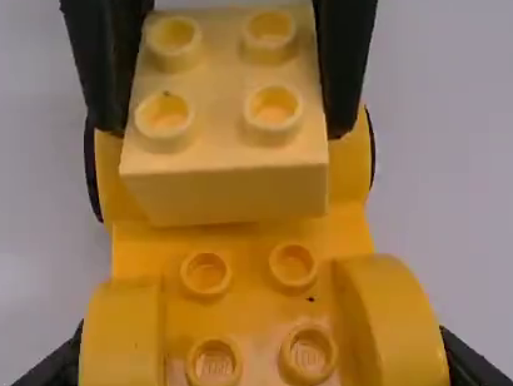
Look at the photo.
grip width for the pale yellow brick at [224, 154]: 3.1 cm.
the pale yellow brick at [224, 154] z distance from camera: 7.7 cm.
